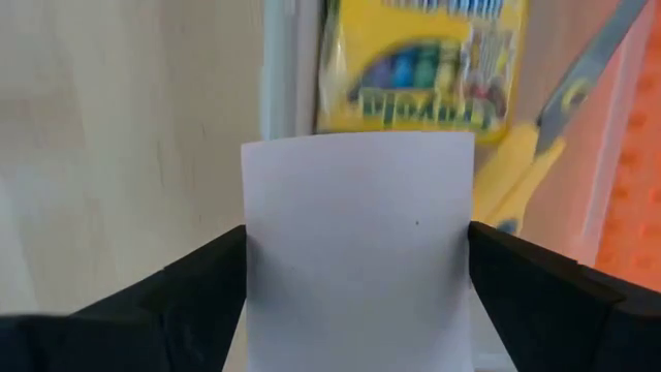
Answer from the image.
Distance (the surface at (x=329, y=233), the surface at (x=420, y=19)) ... 78mm
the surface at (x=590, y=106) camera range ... 150mm
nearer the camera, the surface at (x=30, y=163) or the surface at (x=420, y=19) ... the surface at (x=420, y=19)
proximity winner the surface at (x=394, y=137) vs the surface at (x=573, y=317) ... the surface at (x=573, y=317)
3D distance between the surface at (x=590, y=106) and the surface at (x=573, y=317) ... 126mm
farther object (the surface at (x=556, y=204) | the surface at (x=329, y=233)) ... the surface at (x=556, y=204)
